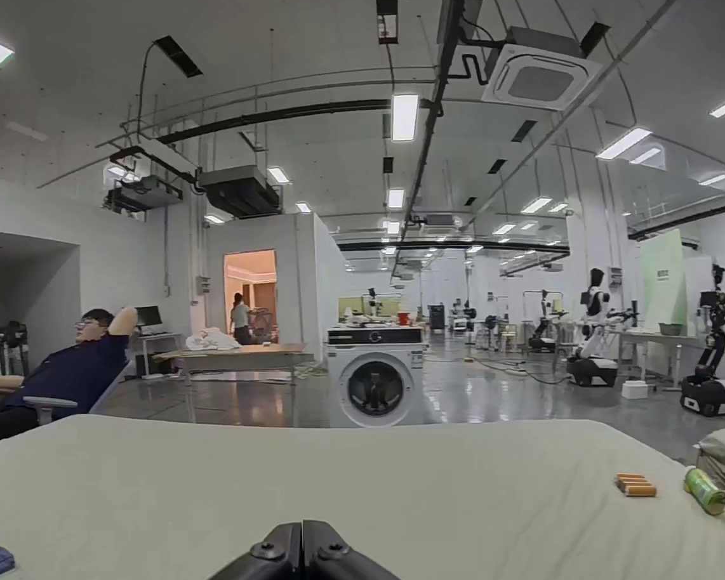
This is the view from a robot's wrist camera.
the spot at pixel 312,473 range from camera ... 0.72 meters
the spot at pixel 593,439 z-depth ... 0.86 meters
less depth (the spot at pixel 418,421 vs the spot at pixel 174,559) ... the spot at pixel 174,559
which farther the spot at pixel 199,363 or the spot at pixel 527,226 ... the spot at pixel 527,226
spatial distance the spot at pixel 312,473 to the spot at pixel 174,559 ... 0.39 meters
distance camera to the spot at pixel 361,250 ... 8.88 meters
